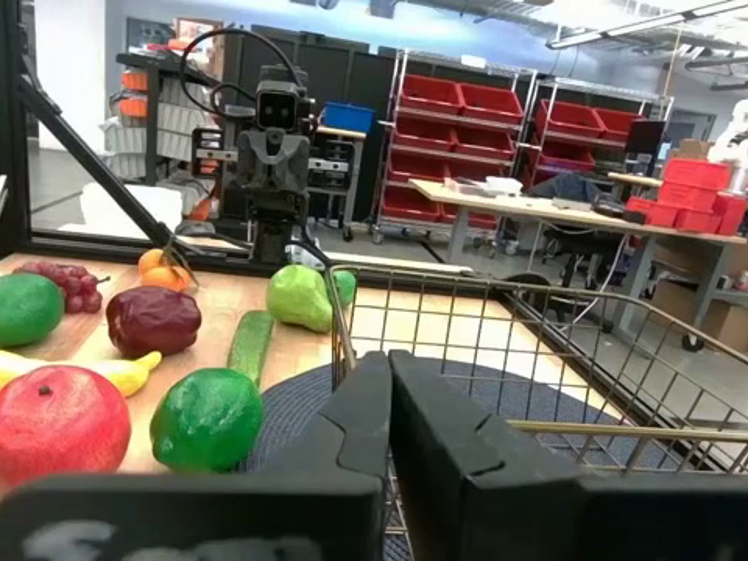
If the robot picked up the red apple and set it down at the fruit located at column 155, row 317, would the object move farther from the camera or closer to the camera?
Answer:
farther
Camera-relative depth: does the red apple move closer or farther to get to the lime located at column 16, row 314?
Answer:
farther
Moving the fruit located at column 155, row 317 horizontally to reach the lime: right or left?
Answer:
left
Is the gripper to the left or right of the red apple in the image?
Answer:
right
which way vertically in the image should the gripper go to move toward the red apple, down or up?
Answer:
down
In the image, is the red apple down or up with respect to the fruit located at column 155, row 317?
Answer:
down
